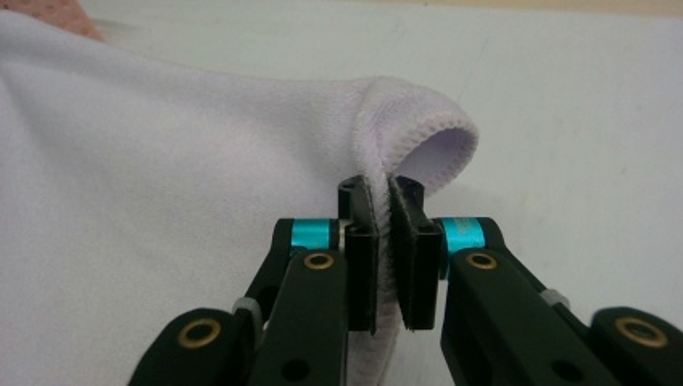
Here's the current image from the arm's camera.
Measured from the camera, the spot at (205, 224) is 177mm away.
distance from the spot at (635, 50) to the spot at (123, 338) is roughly 351mm
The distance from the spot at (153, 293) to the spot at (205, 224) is 42mm.
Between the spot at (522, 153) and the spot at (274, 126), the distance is 138mm.
